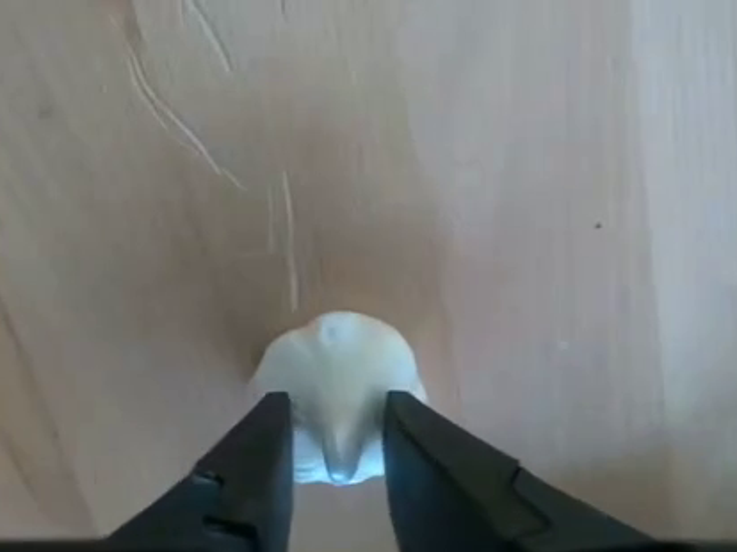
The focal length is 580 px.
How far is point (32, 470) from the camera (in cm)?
13.9
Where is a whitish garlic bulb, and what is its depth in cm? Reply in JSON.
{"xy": [342, 358], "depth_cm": 11.3}
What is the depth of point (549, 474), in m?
0.137
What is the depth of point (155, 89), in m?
0.116
